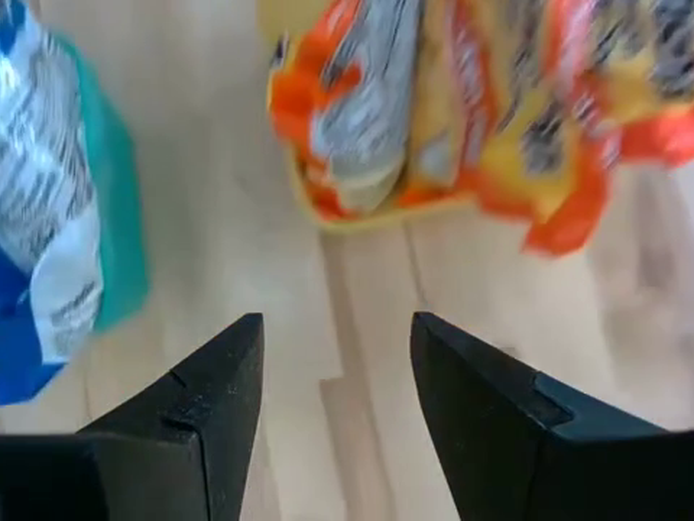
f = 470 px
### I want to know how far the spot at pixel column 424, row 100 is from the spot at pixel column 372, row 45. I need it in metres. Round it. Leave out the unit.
0.03

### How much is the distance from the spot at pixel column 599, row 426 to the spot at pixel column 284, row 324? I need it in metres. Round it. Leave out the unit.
0.18

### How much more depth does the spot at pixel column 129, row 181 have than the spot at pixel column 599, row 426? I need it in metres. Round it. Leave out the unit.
0.17

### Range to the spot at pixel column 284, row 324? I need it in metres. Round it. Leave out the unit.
0.24

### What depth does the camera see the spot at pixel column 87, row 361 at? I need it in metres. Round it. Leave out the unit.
0.23

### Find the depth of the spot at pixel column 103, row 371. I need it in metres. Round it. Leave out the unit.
0.23

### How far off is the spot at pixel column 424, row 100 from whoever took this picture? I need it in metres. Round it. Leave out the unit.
0.19

